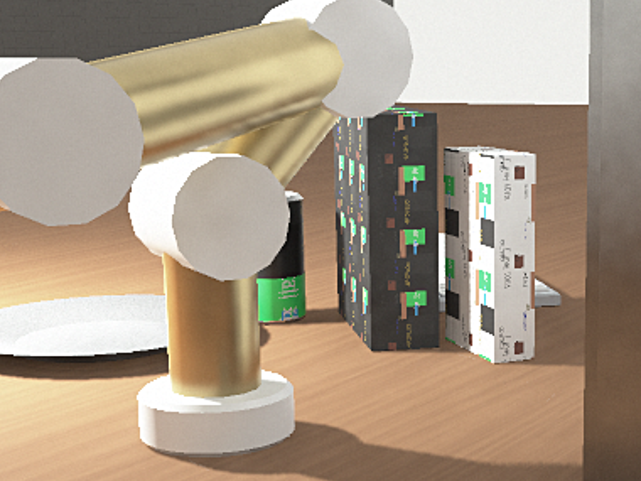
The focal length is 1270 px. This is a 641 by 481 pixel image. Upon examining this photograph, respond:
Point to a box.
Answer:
(388, 228)

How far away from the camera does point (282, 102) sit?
77.8 centimetres

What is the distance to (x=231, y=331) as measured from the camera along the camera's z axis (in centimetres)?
83.0

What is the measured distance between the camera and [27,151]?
1.991 ft

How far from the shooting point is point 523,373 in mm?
1005

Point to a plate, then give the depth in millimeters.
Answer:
(71, 329), 1203 millimeters

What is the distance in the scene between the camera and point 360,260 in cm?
112.8

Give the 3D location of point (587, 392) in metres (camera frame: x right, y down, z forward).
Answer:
(0.158, 0.089, 0.736)

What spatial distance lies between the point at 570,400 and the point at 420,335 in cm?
20.5

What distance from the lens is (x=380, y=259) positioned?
108.4cm

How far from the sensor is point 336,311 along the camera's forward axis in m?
1.27

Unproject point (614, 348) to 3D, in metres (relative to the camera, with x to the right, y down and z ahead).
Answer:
(0.171, 0.062, 0.724)

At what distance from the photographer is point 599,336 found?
0.73m
